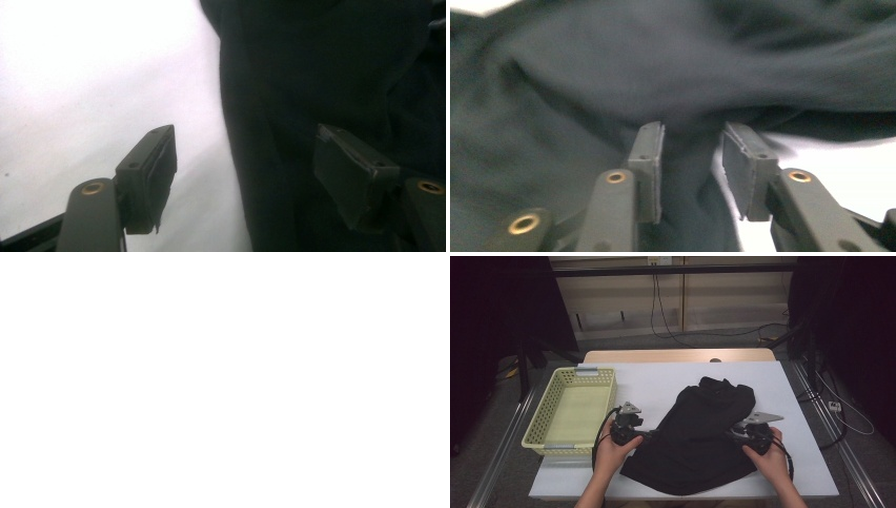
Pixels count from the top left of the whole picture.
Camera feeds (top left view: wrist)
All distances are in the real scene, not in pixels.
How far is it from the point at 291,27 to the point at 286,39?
15 millimetres

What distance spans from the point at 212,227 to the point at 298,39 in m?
0.16

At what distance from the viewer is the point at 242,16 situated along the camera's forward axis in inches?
7.75

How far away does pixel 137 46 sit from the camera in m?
0.18

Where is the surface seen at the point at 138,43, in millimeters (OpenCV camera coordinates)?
(-68, -67, 183)

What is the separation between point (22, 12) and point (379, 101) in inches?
11.52

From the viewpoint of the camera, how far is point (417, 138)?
17.4cm

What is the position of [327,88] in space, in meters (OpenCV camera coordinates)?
(0.083, -0.030, 0.180)

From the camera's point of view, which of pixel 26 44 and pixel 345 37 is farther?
pixel 345 37

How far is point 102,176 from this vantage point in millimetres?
131

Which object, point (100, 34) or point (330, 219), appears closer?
point (330, 219)

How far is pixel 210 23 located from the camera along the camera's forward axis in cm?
20.7

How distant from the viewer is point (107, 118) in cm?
14.9

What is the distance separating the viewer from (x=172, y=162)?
3.91 inches

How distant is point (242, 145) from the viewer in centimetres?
13.6

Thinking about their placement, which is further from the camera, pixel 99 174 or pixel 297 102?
pixel 297 102

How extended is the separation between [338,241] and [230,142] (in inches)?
3.17
